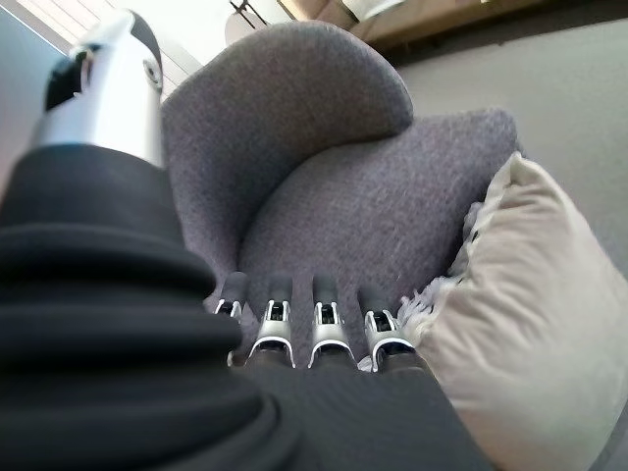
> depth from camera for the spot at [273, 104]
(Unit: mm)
about 859 mm
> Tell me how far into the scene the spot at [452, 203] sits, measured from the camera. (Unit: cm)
about 50 cm
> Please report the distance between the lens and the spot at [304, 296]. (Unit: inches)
about 22 in
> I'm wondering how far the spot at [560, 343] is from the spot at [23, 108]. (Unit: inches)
about 48 in
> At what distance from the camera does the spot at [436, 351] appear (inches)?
about 16 in
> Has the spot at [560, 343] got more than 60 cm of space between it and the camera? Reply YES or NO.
NO
